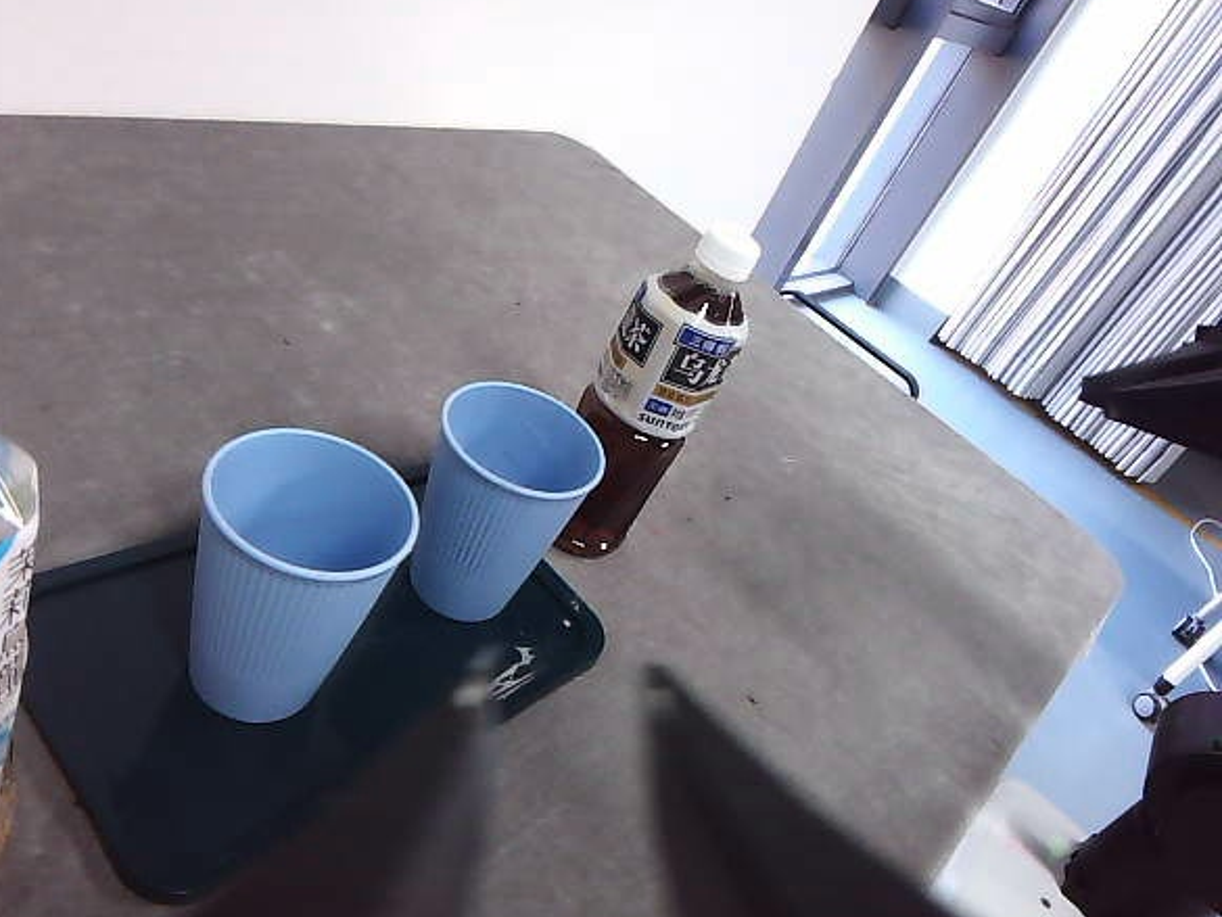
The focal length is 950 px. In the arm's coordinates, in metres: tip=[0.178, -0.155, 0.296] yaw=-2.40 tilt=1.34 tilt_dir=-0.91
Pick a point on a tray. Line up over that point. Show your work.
Tray: at (118, 805)
Where the gripper would land: below the picture
Gap right in the picture ≈ -0.091 m
Gap up in the picture ≈ 0.145 m
Picture right, in the arm's axes = (cos(yaw), sin(yaw)) = (cos(-2.40), sin(-2.40)) = (-0.737, -0.675)
Picture up, in the arm's axes = (-sin(yaw), cos(yaw)) = (0.675, -0.737)
Move = gap right × picture right + gap up × picture up = -0.091 × (-0.737, -0.675) + 0.145 × (0.675, -0.737) = (0.165, -0.045) m
Target = tip + move = (0.178, -0.155) + (0.165, -0.045) = (0.343, -0.200) m
Distance to move = √(0.165² + (-0.045)²) = 0.171 m
Lined up before the move (within 0.02 m)? 0.171 ≥ 0.02, so no
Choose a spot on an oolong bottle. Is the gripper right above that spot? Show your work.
Oolong bottle: at (663, 385)
Where the gripper would land: below the picture
Gap right in the picture ≈ 0.099 m
Gap up in the picture ≈ 0.361 m
Picture right, in the arm's axes = (cos(yaw), sin(yaw)) = (cos(-2.40), sin(-2.40)) = (-0.737, -0.675)
Picture up, in the arm's axes = (-sin(yaw), cos(yaw)) = (0.675, -0.737)
Move = gap right × picture right + gap up × picture up = 0.099 × (-0.737, -0.675) + 0.361 × (0.675, -0.737) = (0.171, -0.333) m
Target = tip + move = (0.178, -0.155) + (0.171, -0.333) = (0.349, -0.488) m
Distance to move = √(0.171² + (-0.333)²) = 0.374 m
Lined up (within 0.02 m)? 0.374 ≥ 0.02, so no
